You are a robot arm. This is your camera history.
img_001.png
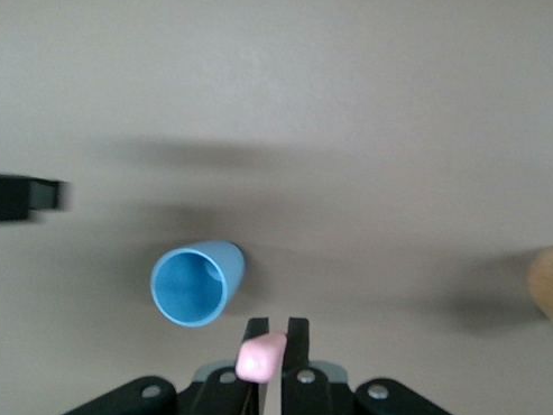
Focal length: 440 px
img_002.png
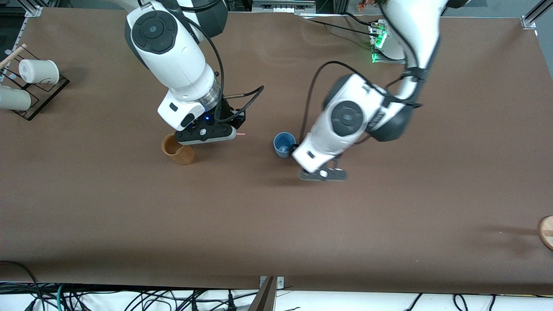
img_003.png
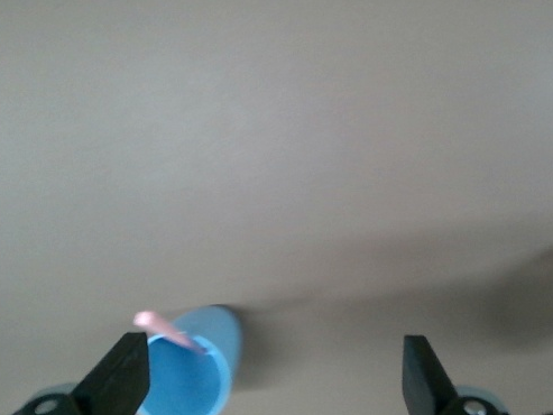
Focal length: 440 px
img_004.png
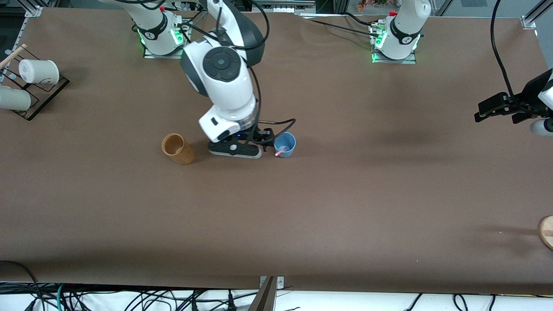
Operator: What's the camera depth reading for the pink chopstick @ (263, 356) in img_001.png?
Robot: 12.7 centimetres
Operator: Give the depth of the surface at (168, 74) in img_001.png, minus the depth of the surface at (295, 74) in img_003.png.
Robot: 11.0 centimetres
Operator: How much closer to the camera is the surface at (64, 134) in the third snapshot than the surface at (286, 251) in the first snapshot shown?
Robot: 7.4 centimetres
